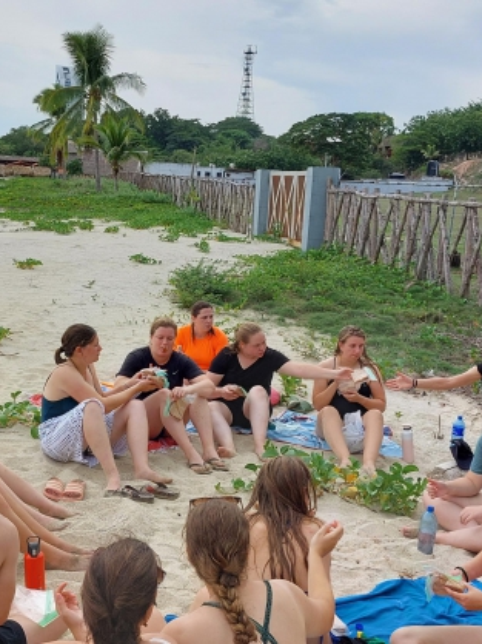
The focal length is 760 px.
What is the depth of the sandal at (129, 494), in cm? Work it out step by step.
Endpoints: (105, 490), (154, 497)
Physical size ≈ 31.0 cm
Size in the image = √((154 − 105)² + (497 − 490)²) = 49 px
Depth = focal length × physical size ÷ size in the image = 760 × 31.0 ÷ 49 = 480.8 cm
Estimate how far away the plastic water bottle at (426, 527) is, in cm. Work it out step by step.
Endpoints: (432, 506), (423, 554)
Physical size ≈ 27.3 cm
Size in the image = √((432 − 423)² + (554 − 506)²) = 49 px
Depth = focal length × physical size ÷ size in the image = 760 × 27.3 ÷ 49 = 423.4 cm
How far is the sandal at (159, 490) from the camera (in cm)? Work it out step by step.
Endpoints: (144, 486), (179, 496)
Physical size ≈ 23.3 cm
Size in the image = √((179 − 144)² + (496 − 486)²) = 36 px
Depth = focal length × physical size ÷ size in the image = 760 × 23.3 ÷ 36 = 491.9 cm
